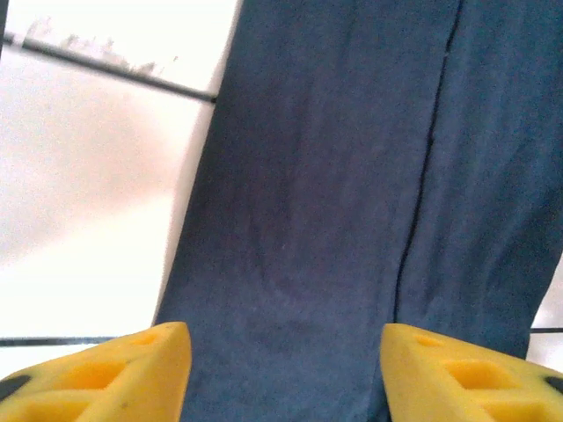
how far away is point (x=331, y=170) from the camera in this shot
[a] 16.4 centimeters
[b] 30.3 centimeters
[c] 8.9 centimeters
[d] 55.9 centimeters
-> [a] 16.4 centimeters
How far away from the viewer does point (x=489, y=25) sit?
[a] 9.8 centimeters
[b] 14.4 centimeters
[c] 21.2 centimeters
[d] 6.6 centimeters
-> [c] 21.2 centimeters
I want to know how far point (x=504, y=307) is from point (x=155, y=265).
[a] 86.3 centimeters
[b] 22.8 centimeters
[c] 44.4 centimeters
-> [b] 22.8 centimeters
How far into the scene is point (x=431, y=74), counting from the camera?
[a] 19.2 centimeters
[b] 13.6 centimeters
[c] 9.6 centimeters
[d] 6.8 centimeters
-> [a] 19.2 centimeters
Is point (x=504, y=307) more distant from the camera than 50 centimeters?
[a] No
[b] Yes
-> [a] No
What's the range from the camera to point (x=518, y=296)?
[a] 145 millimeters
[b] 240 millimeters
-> [b] 240 millimeters
